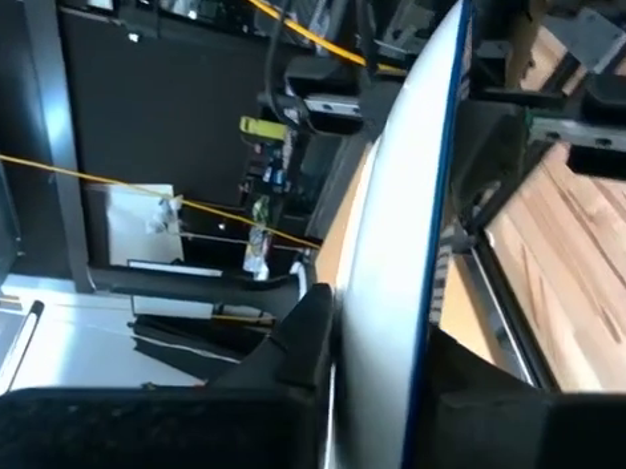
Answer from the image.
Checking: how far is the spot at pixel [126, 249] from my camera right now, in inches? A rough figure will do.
The spot at pixel [126, 249] sits about 147 in away.
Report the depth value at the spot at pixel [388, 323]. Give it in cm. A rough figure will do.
Close to 7 cm.
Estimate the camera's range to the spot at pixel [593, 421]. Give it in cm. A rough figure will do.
3 cm from the camera.
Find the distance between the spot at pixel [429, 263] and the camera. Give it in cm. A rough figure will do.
It's about 7 cm away.
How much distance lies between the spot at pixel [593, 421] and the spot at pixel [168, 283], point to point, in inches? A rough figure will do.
Somewhere around 88 in.
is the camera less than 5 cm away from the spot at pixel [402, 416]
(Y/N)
N.
